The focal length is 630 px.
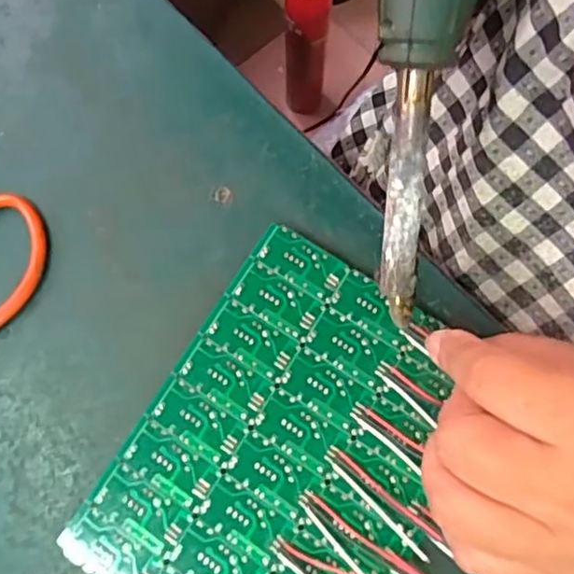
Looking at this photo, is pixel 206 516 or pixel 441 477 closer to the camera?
pixel 441 477

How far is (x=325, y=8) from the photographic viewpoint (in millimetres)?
764

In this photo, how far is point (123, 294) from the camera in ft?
0.916

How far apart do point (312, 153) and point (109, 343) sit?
0.127 m

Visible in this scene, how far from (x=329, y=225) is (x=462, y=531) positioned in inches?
5.21

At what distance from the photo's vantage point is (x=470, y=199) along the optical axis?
0.873 ft

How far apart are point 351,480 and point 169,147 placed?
6.59 inches

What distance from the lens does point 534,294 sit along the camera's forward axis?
0.275m

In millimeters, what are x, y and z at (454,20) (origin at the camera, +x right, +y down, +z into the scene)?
(56, -89, 204)

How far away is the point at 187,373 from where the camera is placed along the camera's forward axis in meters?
0.261

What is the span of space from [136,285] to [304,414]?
0.305 feet

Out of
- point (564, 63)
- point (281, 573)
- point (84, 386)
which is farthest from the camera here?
point (84, 386)

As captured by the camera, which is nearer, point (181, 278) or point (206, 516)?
point (206, 516)

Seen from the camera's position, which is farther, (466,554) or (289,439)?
(289,439)

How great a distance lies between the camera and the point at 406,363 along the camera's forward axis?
0.861 ft

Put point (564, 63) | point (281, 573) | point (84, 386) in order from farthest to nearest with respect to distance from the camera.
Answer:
point (84, 386) > point (281, 573) > point (564, 63)

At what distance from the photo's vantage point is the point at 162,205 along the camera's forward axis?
11.26 inches

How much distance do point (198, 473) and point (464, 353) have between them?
0.113 metres

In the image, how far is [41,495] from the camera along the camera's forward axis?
10.47 inches

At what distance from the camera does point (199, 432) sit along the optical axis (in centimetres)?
25.7

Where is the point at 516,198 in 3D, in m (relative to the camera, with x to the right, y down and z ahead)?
(0.092, -0.036, 0.254)

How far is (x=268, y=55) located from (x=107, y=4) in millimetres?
775

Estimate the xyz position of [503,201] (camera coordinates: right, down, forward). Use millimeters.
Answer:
(88, -35, 257)
